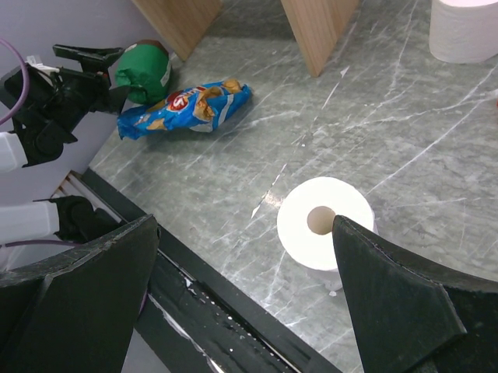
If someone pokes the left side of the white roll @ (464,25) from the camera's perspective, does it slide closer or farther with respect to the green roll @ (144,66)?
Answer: farther
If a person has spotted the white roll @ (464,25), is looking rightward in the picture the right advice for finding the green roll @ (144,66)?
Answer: no
